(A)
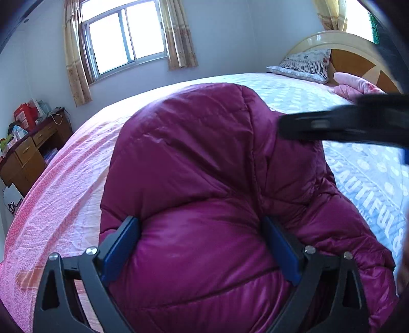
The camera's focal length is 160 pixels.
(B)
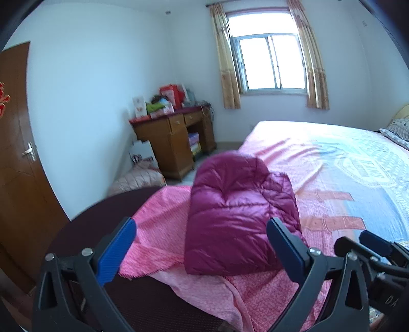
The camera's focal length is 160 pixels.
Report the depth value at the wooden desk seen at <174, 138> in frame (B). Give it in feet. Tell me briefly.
Approximately 5.1 ft.

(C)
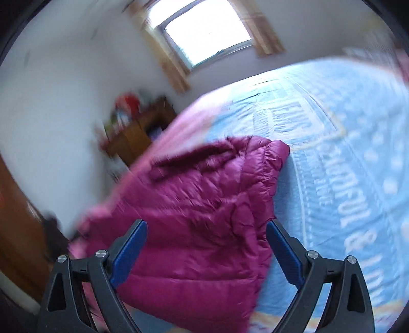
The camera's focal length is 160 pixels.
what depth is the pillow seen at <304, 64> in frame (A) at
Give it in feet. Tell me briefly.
2.7 ft, roughly.

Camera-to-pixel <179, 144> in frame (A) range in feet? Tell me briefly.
Roughly 0.4 ft.

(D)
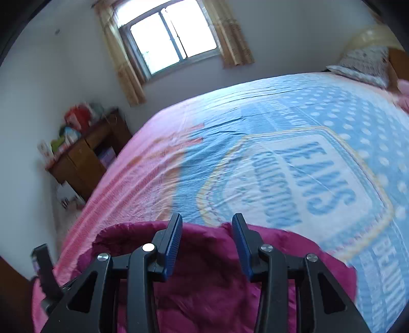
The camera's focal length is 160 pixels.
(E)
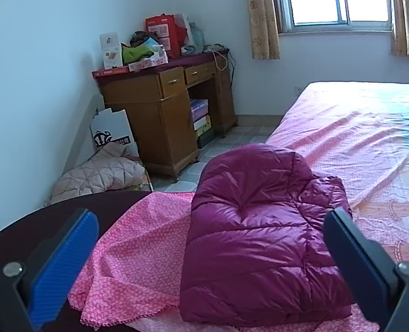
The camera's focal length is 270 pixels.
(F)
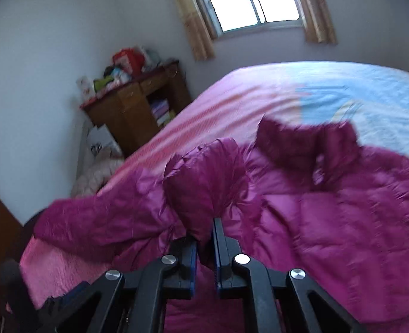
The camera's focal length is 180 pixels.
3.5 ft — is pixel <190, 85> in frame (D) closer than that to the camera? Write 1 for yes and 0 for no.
0

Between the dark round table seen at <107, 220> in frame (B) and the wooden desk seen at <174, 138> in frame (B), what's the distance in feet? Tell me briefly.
My estimate is 4.2 ft.

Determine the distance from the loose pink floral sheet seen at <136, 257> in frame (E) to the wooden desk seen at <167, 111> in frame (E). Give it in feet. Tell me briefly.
Close to 4.4 ft.

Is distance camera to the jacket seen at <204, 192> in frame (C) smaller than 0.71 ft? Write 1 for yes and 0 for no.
0

